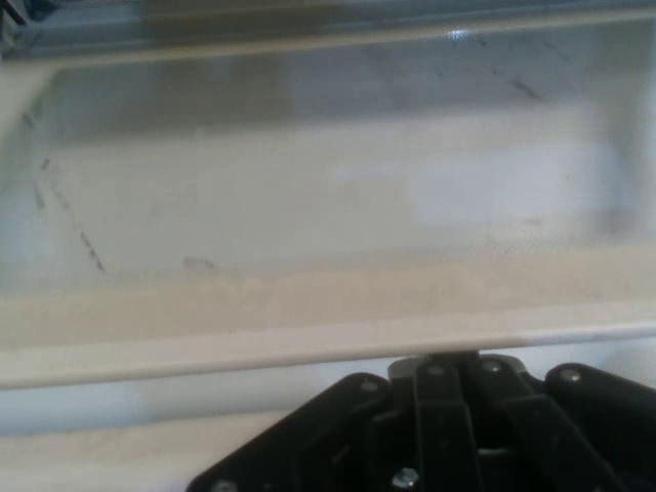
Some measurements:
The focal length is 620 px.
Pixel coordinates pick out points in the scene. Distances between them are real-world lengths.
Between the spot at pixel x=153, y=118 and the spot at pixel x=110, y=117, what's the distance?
It comes to 2.5 centimeters.
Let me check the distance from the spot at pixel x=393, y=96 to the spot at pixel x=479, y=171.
That's roughly 6.7 centimeters.
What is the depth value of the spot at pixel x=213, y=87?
It's about 36.5 centimeters away.
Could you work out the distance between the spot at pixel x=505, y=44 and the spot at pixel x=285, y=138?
It's about 14.3 centimeters.
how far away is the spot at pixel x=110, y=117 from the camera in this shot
Depth: 36.2 centimeters.
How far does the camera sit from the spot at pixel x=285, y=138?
Maybe 36.0 centimeters.
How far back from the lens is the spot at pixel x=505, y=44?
Roughly 37.1 centimeters.
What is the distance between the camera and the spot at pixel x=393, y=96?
That's 36.4 centimeters.
